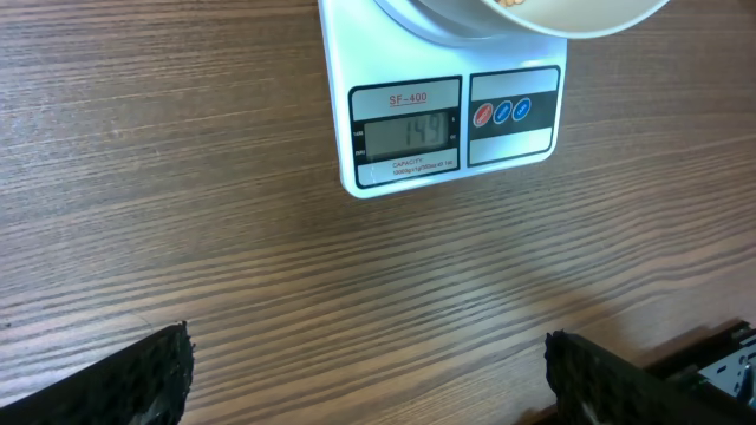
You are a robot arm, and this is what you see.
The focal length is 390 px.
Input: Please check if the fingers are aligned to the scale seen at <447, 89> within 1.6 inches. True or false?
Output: false
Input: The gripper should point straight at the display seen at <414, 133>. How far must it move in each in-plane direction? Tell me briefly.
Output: About 0.8 inches to the right and 0.7 inches up.
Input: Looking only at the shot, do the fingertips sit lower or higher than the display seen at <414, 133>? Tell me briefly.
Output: In the shot, the fingertips appear lower than the display seen at <414, 133>.
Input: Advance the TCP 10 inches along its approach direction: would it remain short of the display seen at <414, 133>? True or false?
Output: false
